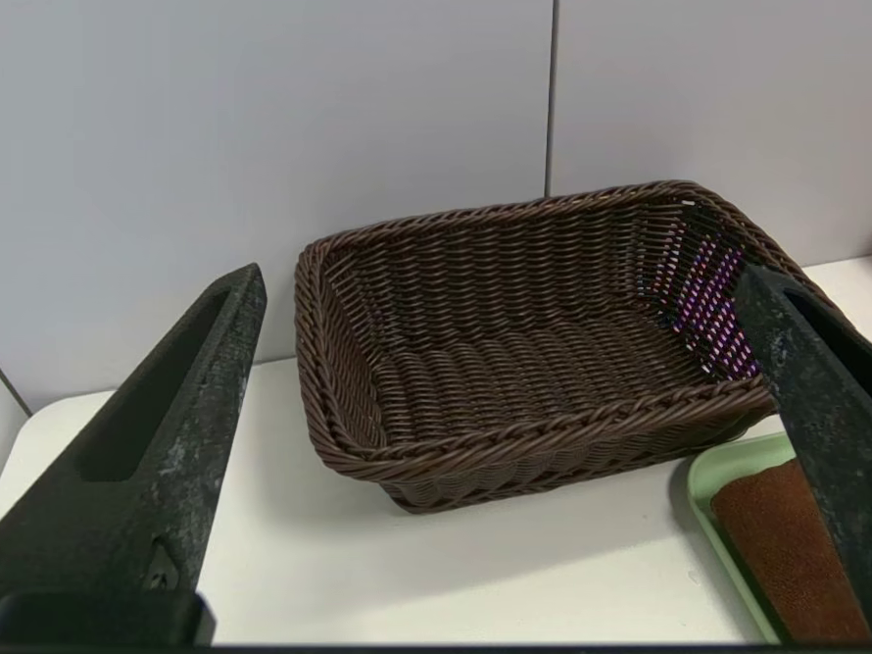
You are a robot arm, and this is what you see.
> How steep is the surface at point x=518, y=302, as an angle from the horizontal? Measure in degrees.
80°
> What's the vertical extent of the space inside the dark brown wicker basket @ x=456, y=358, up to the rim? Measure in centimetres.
9.5cm
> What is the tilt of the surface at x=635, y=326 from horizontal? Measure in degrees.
3°
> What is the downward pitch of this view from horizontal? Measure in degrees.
41°
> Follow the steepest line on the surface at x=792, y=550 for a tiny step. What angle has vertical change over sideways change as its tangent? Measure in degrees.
47°
